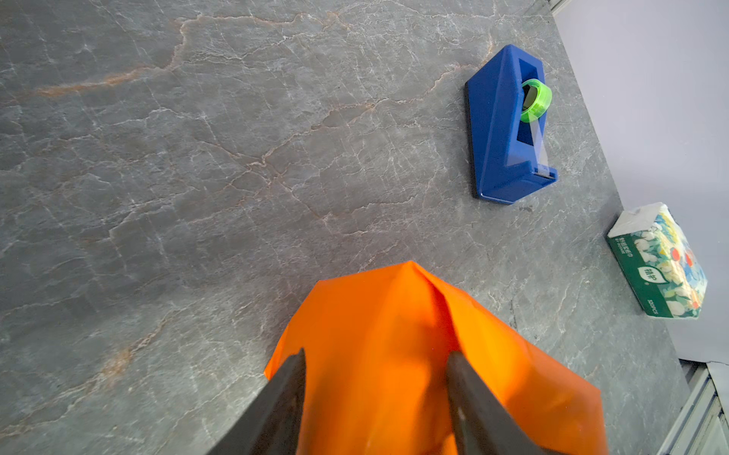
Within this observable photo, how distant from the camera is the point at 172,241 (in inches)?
6.96

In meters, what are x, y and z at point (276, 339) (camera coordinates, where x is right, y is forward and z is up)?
(-0.069, 0.191, -0.080)

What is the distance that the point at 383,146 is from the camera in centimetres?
26.6

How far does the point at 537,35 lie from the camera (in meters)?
0.45

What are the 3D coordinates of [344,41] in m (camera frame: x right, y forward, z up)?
(-0.027, 0.271, 0.181)

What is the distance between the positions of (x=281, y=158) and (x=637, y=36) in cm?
63.5

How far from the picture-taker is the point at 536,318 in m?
0.31

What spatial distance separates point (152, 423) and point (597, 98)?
2.369 feet

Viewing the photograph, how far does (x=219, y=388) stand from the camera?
0.17 metres

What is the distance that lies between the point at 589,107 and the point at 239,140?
60.5cm

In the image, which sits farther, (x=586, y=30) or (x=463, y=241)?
(x=586, y=30)

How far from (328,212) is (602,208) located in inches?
18.43

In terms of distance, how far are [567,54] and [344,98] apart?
526 millimetres

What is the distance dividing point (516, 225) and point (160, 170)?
36.8 cm

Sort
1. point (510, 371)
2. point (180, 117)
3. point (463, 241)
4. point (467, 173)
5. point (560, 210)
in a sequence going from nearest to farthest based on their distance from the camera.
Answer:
1. point (510, 371)
2. point (180, 117)
3. point (463, 241)
4. point (467, 173)
5. point (560, 210)

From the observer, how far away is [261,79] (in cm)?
22.6

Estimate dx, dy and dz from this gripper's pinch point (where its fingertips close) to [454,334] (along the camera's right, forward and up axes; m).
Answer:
(0.032, 0.000, 0.013)

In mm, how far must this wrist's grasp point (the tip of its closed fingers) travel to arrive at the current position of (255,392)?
129

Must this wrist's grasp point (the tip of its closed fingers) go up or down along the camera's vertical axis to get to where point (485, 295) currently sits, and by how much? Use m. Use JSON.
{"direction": "down", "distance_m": 0.022}

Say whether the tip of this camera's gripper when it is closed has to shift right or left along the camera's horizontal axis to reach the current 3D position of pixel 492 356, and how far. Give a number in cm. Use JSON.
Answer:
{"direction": "right", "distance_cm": 4.9}

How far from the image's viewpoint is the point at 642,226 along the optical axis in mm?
376

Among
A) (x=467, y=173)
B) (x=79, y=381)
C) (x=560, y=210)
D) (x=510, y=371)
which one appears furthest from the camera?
(x=560, y=210)

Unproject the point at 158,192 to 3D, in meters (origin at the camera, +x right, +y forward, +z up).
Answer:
(-0.147, 0.179, 0.021)

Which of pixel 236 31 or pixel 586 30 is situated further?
pixel 586 30

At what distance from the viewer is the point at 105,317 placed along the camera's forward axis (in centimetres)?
15.6

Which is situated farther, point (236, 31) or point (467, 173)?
point (467, 173)

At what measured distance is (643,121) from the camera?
438mm
